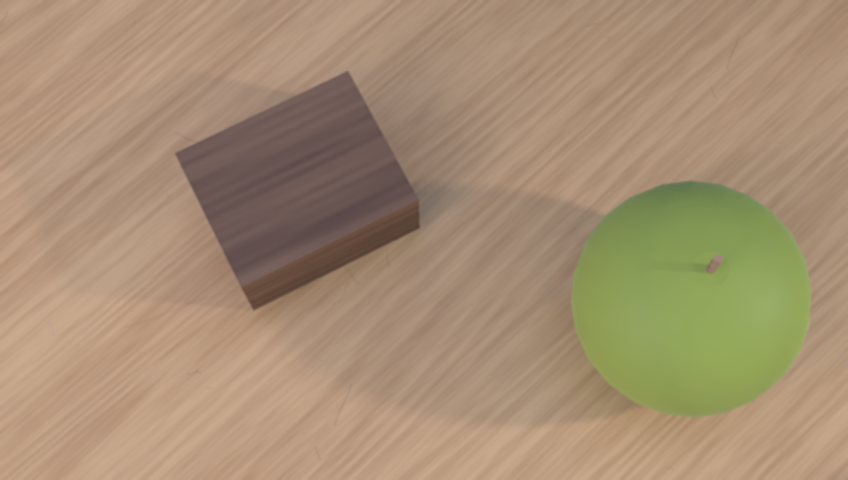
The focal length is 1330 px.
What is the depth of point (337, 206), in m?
0.395
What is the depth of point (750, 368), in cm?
35.7
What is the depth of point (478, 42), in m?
0.441
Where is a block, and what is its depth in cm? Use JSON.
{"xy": [301, 189], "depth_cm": 39.7}
